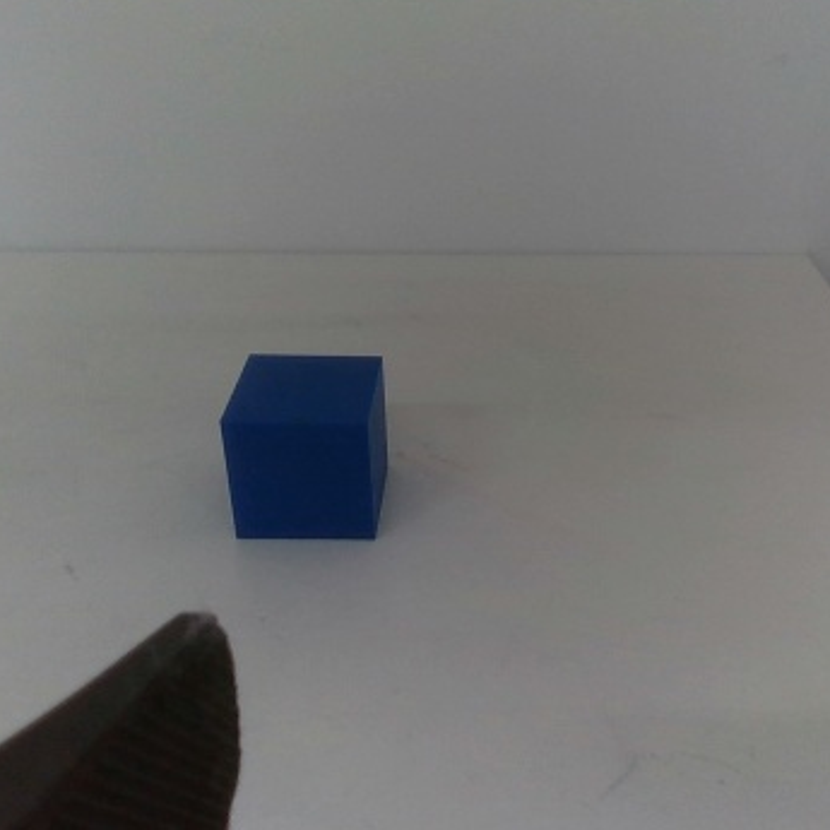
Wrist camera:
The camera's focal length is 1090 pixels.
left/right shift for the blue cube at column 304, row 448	Left 8.2 centimetres.
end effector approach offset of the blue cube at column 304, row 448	25.5 centimetres.
